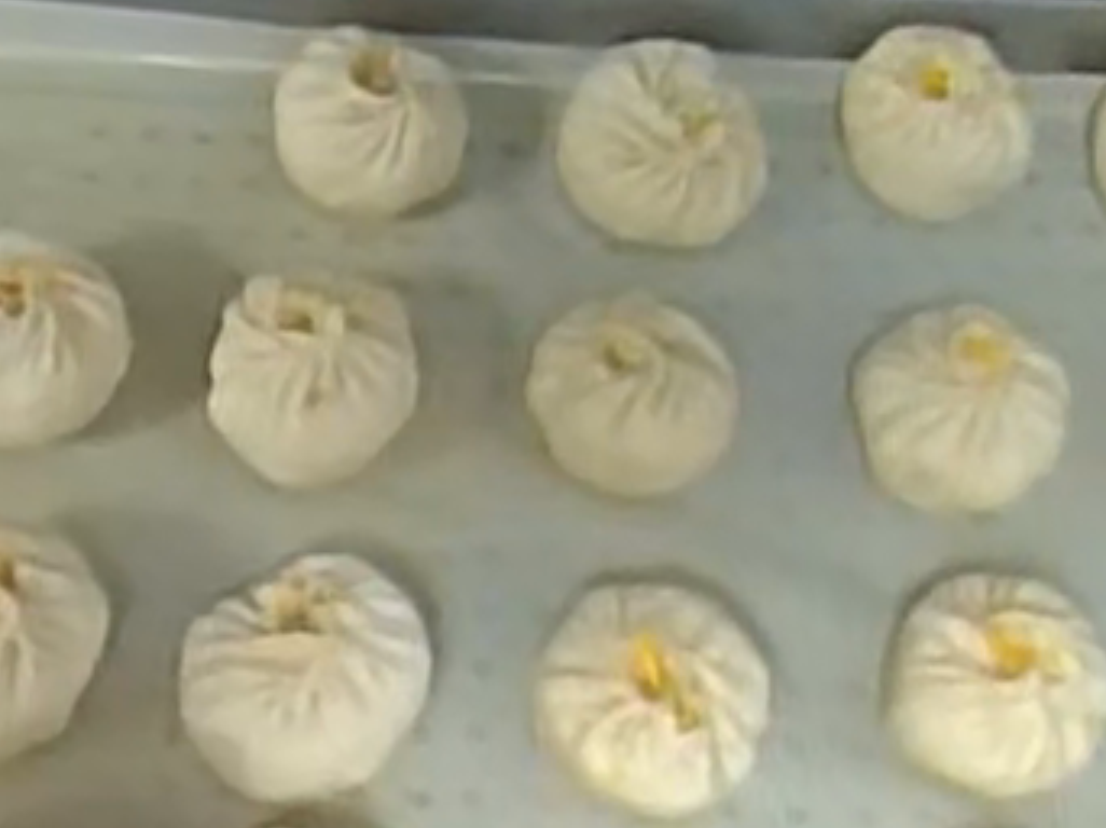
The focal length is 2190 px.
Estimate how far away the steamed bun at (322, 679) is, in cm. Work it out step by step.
Opposite edges: (178, 677), (433, 677)
Actual size: about 6.9 cm
Apparent size = 433 - 178 = 255 px
Depth = focal length * actual size / apparent size = 2190 * 6.9 / 255 = 59.3 cm
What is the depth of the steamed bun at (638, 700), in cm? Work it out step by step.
Opposite edges: (652, 579), (652, 820)
Actual size: about 6.5 cm
Apparent size = 820 - 579 = 241 px
Depth = focal length * actual size / apparent size = 2190 * 6.5 / 241 = 59.1 cm
